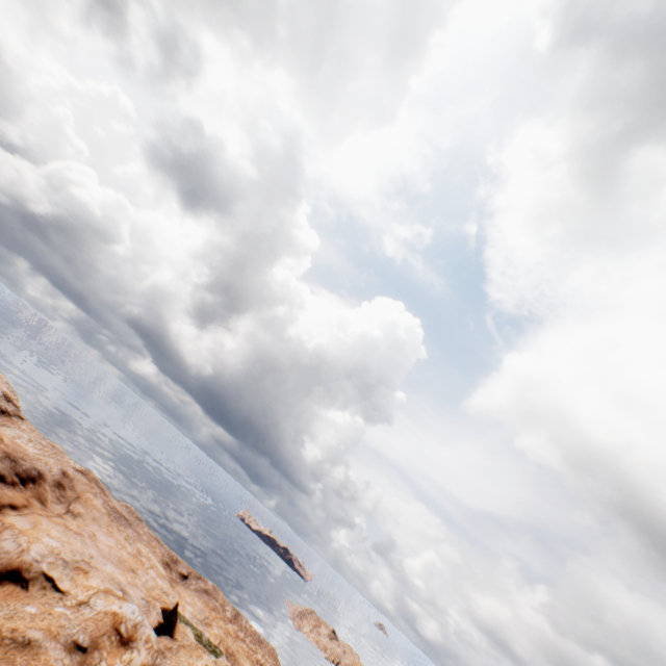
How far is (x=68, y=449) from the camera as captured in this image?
71.6 meters

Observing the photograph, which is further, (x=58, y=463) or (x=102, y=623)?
(x=58, y=463)

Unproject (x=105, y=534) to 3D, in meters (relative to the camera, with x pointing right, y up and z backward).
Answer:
(-19.41, -17.19, -28.42)

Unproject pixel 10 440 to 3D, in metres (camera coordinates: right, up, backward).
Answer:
(-24.15, -8.08, -24.97)

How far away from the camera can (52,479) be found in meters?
26.5

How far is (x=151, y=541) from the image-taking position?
36.5m

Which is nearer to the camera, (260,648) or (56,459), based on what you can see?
(56,459)

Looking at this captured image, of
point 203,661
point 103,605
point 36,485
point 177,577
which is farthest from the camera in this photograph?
point 177,577

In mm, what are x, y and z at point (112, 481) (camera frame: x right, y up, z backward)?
(-50066, -33732, -75750)

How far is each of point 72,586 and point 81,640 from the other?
4688 millimetres

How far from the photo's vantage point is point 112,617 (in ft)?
64.2

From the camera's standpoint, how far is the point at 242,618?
4309cm

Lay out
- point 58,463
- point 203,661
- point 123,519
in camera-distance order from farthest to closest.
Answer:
point 123,519
point 58,463
point 203,661

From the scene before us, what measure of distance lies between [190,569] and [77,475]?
21037 millimetres

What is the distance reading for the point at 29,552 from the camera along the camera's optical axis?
19.9 meters

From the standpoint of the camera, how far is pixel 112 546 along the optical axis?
27641mm

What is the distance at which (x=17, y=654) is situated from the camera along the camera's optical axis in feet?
48.0

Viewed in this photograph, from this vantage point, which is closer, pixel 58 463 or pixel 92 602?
pixel 92 602

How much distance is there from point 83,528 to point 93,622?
10281mm

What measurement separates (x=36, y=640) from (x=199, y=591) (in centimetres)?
2888

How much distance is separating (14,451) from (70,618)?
12235mm

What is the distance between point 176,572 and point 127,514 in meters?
9.41

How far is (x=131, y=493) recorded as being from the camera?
78.1 metres
